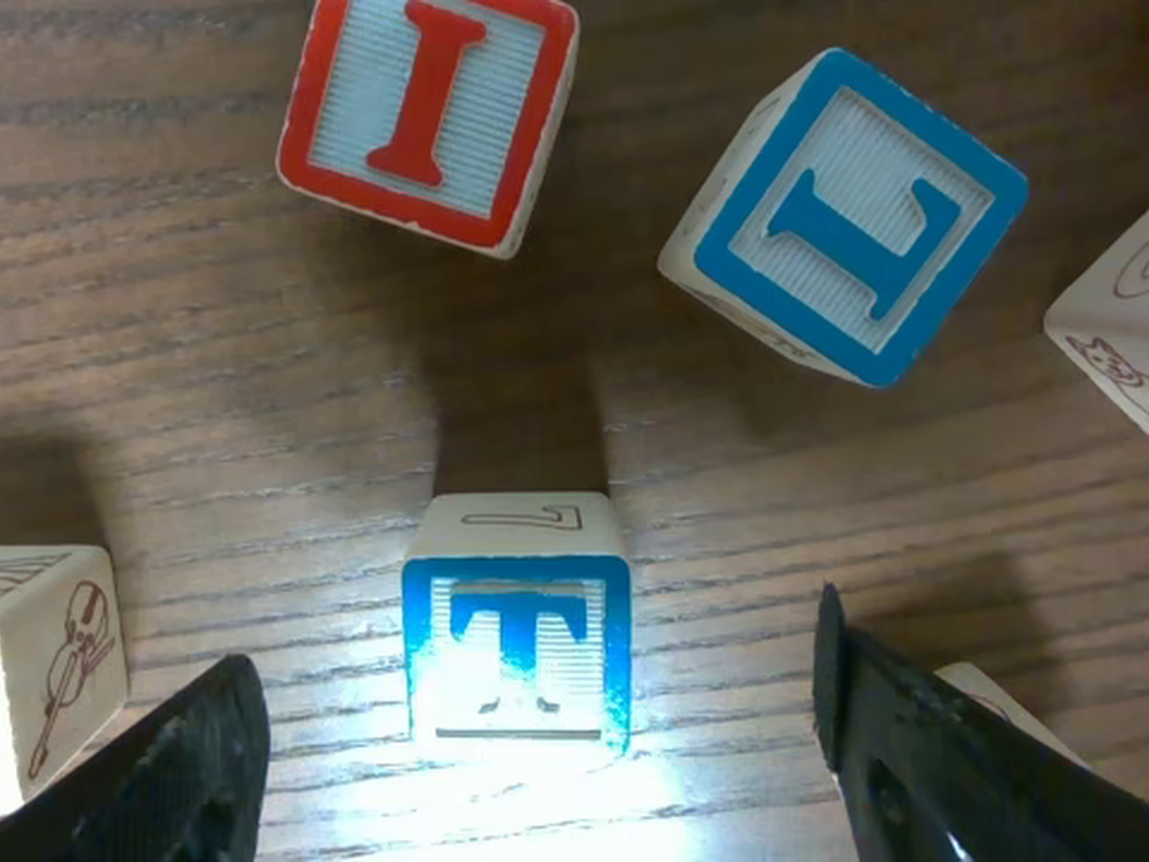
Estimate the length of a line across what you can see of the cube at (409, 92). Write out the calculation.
Real size ≈ 3.0 cm
Edge pixels: (302, 60), (553, 137)
Apparent size = sqrt((553 - 302)^2 + (137 - 60)^2) = 263 px
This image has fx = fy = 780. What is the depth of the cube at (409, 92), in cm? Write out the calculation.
Distance from the camera = focal length * real size / apparent size = 780 * 3.0 / 263 = 8.9 cm
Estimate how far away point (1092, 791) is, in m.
0.060
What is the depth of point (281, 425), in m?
0.128
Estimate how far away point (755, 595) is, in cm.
13.2
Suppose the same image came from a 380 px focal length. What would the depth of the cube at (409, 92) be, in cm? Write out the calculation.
Distance from the camera = focal length * real size / apparent size = 380 * 3.0 / 263 = 4.3 cm
